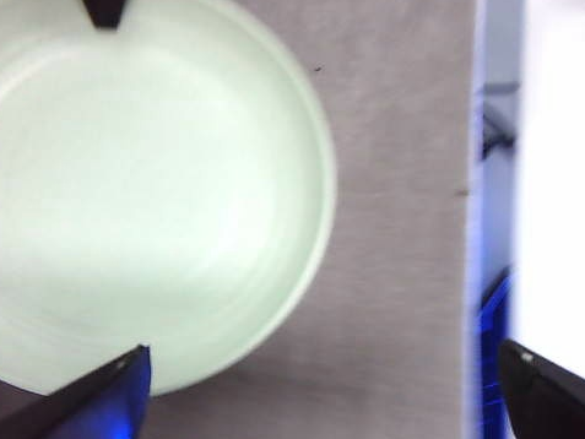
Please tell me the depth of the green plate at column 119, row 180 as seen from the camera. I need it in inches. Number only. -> 10
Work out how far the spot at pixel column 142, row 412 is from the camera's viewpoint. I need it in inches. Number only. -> 5
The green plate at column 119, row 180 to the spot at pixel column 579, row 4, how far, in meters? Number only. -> 0.38
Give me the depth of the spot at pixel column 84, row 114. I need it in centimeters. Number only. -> 26
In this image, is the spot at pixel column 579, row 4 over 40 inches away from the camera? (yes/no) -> No.
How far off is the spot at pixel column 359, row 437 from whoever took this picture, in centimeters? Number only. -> 35
